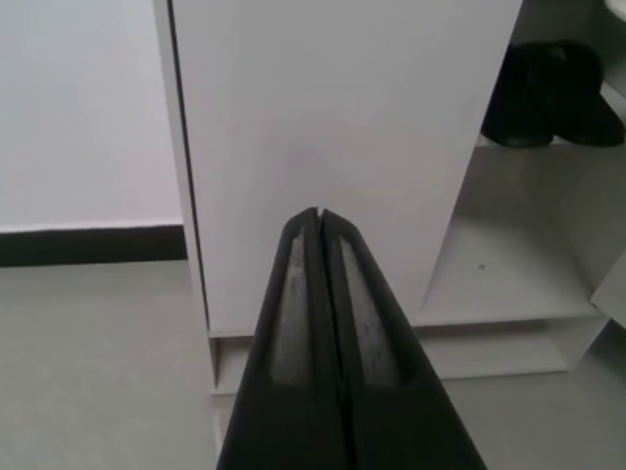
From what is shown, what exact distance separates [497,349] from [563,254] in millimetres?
146

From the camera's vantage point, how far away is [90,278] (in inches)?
29.10

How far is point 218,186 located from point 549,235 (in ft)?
1.577

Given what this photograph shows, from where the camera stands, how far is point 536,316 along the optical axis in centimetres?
60.0

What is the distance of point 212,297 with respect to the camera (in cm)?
47.9

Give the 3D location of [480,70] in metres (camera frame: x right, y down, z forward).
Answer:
(0.116, -0.115, 0.373)

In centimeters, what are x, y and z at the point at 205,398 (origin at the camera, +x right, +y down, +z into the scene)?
(-13.4, 20.2, 62.8)

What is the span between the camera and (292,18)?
12.60 inches

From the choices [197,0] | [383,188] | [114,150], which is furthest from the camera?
[114,150]

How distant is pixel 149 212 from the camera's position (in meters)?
0.724

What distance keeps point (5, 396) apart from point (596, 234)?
2.410 feet

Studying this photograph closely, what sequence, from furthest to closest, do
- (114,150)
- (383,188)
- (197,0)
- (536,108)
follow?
(114,150)
(536,108)
(383,188)
(197,0)

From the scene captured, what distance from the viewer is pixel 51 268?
746 mm

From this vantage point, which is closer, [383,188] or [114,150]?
[383,188]

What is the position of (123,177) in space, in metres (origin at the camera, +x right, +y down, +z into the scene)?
(-0.254, -0.077, 0.679)

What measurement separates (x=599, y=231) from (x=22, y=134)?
696 mm

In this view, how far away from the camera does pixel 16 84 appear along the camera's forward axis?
0.574m

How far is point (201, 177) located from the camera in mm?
385

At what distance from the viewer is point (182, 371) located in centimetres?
64.9

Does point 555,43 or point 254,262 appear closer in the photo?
point 254,262

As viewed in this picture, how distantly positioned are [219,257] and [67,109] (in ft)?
1.030

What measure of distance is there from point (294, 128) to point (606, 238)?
0.419 m

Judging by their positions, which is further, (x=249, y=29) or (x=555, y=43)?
(x=555, y=43)
